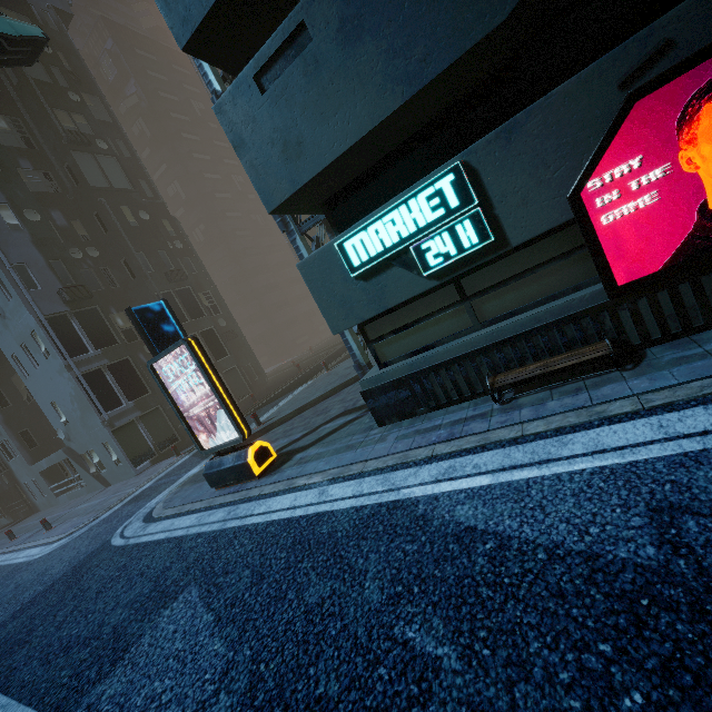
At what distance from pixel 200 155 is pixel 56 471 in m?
46.6

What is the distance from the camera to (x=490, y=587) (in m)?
2.73

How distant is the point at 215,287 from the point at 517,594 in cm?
2862

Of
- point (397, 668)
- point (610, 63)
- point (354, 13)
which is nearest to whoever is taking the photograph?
point (397, 668)

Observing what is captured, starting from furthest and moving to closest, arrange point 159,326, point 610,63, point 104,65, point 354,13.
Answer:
point 104,65 → point 159,326 → point 354,13 → point 610,63

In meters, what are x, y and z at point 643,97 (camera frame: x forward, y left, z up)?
(3.96, -3.20, 2.88)

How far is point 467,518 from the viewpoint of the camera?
354 cm

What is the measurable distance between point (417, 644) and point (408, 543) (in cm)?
105

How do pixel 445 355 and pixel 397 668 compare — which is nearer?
pixel 397 668

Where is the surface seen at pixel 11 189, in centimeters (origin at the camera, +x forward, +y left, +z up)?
(1711, 1655, 799)

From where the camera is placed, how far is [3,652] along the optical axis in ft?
19.7

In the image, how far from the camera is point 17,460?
22.5 metres

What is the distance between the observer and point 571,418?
420 cm

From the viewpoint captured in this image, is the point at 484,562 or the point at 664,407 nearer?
the point at 484,562

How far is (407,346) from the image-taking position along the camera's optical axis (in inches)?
260

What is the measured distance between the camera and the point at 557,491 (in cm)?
330

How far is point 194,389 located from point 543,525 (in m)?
11.0

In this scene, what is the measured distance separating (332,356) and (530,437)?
67.3 ft

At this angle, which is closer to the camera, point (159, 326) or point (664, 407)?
point (664, 407)

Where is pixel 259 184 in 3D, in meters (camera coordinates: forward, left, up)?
(6.32, 1.71, 3.05)

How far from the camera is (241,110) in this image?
19.7 feet

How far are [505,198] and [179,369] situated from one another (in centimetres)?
1044

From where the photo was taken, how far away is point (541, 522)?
3068mm
